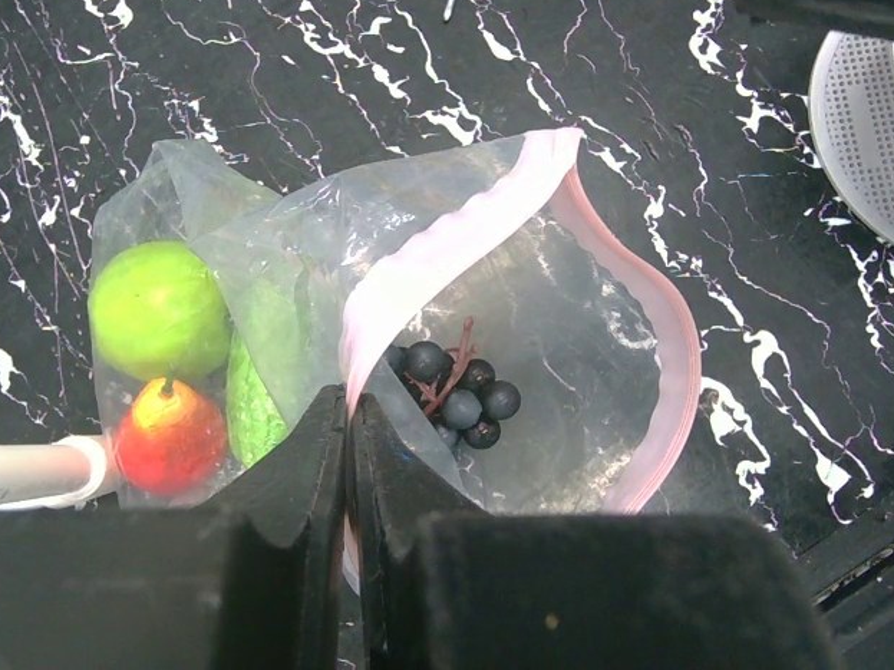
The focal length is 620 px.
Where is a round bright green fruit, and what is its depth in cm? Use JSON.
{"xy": [160, 322], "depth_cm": 30.5}
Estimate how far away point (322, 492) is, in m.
0.087
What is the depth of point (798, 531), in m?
0.334
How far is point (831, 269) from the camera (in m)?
0.352
